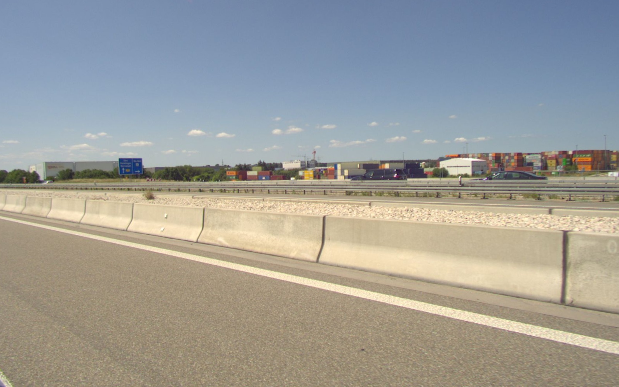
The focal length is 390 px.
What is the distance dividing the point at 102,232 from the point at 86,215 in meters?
2.60

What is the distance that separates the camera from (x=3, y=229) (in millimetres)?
12097

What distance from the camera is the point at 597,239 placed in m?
4.57

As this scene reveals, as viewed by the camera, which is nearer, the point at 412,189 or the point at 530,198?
the point at 530,198

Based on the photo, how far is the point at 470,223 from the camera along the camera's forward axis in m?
5.43

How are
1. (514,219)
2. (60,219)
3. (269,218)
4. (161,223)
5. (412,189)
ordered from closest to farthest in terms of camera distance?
(514,219), (269,218), (161,223), (60,219), (412,189)

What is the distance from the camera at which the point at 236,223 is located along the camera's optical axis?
8278 mm

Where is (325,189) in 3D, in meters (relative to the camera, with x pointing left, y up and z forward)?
(-1.13, 0.34, 29.50)

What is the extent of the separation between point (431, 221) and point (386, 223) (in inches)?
34.0

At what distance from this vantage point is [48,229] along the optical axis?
12006mm

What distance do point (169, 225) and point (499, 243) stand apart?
7687 mm

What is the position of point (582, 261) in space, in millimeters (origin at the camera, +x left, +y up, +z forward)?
(-3099, -747, 4653)

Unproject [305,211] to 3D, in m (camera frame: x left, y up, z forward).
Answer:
(0.10, -0.37, 8.40)

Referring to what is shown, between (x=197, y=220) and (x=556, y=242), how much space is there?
7081 mm

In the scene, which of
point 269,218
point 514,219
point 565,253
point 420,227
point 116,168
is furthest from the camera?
point 116,168

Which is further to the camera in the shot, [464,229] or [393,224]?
[393,224]

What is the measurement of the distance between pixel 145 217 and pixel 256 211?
3.90 metres

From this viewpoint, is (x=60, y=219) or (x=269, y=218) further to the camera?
(x=60, y=219)

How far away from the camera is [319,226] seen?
6954 millimetres

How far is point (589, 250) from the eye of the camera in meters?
4.64

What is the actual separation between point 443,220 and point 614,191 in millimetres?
17543

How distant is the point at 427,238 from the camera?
18.9 feet

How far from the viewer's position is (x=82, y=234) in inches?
413
